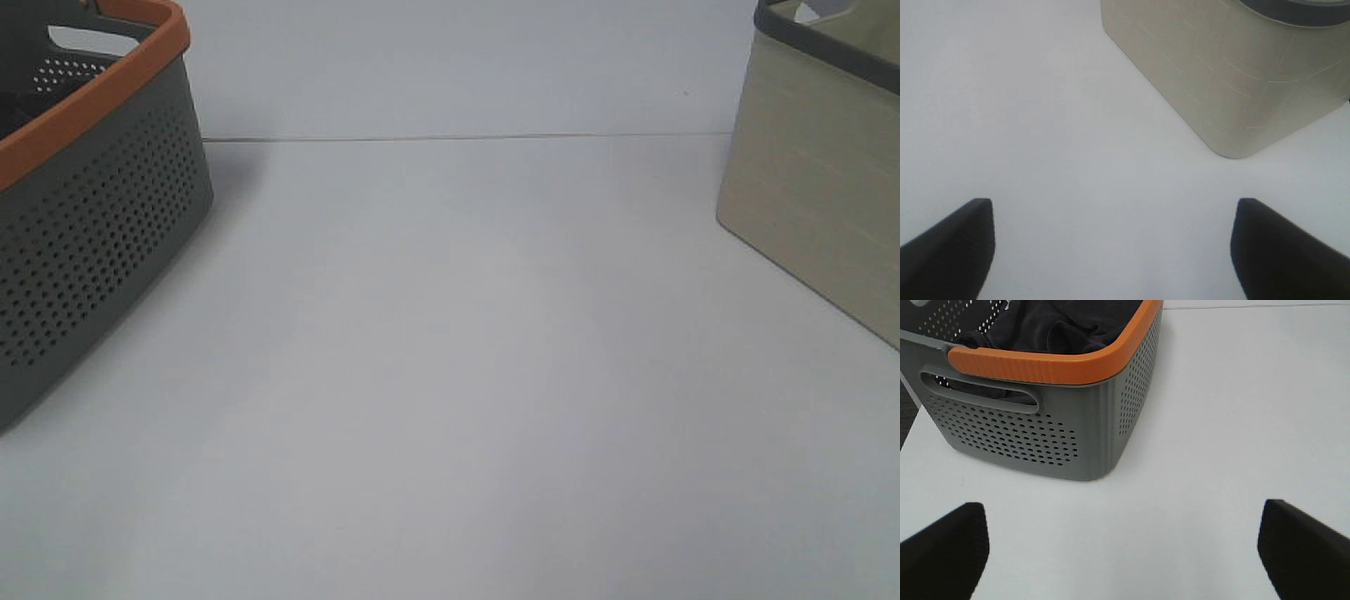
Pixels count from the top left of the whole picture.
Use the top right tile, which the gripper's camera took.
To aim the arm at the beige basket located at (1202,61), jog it ninety-two millimetres right and five millimetres up.
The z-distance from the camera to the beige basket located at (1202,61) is three hundred sixty-two millimetres.
